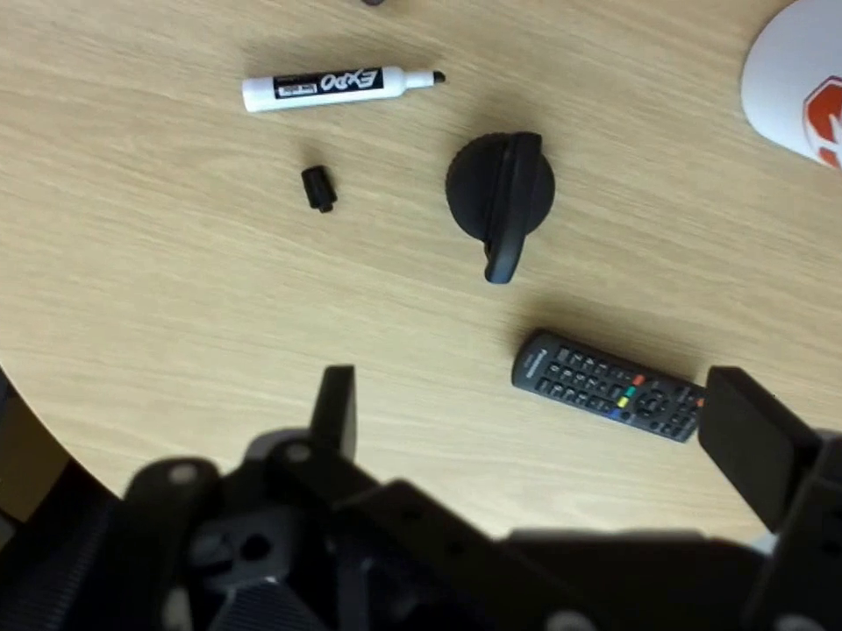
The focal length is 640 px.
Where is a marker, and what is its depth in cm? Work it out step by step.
Position in the image: (344, 86)
Opposite edges: (242, 96), (445, 77)
Apparent size = sqrt((445 - 242)^2 + (96 - 77)^2) = 204 px
Real size ≈ 11.8 cm
Distance from the camera = focal length * real size / apparent size = 640 * 11.8 / 204 = 37.0 cm
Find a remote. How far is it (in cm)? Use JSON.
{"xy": [566, 371], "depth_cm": 46.1}
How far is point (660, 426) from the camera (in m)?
0.491
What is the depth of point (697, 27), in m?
0.383
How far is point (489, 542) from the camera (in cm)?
8.6
